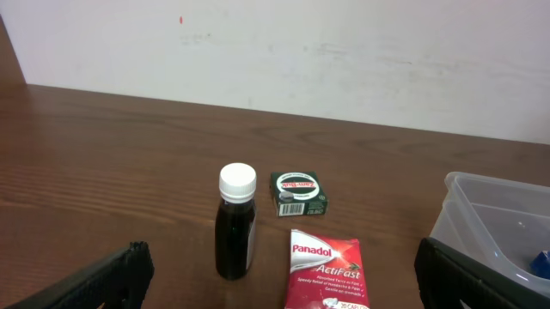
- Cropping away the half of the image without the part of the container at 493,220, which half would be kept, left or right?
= right
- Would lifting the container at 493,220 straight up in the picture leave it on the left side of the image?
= no
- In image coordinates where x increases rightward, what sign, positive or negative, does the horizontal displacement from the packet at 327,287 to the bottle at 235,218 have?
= negative
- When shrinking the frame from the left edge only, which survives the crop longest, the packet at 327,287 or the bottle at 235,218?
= the packet
